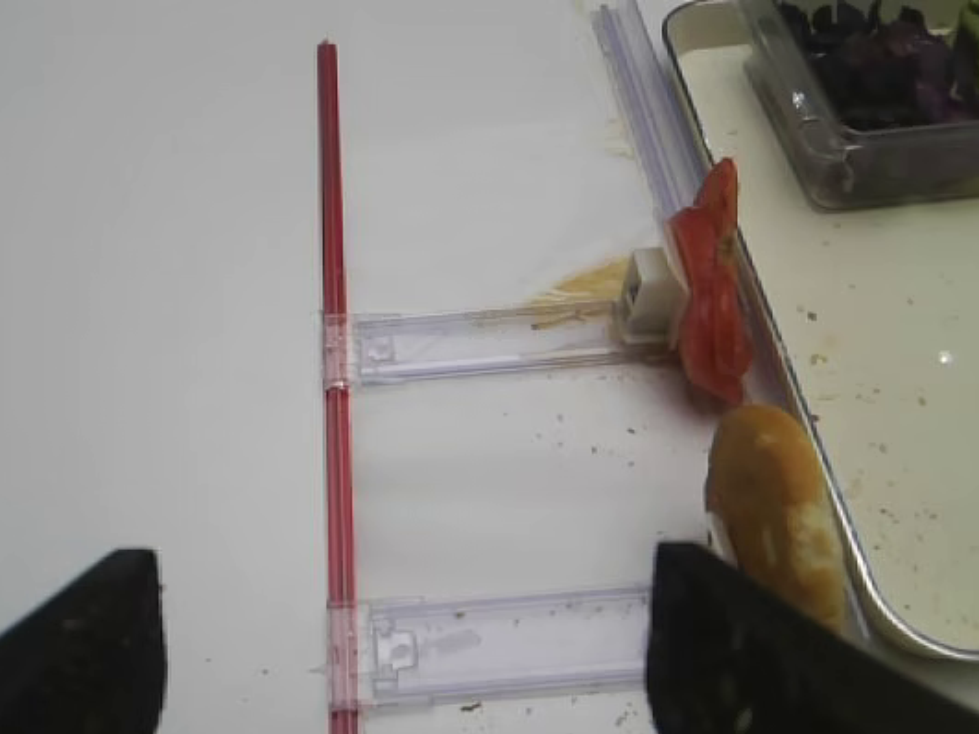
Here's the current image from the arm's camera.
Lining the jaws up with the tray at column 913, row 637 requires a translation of 169 mm to the right and 112 mm down.
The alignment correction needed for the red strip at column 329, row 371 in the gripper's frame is 30 mm to the left and 65 mm down.
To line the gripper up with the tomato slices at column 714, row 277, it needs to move 123 mm to the right.
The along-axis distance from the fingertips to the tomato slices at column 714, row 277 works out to 239 mm.
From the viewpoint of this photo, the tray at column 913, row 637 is 300 mm away.
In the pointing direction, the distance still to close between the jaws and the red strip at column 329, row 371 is 277 mm.
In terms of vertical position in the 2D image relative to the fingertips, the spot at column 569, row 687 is further down.
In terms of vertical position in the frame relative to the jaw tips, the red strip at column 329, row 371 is further up.
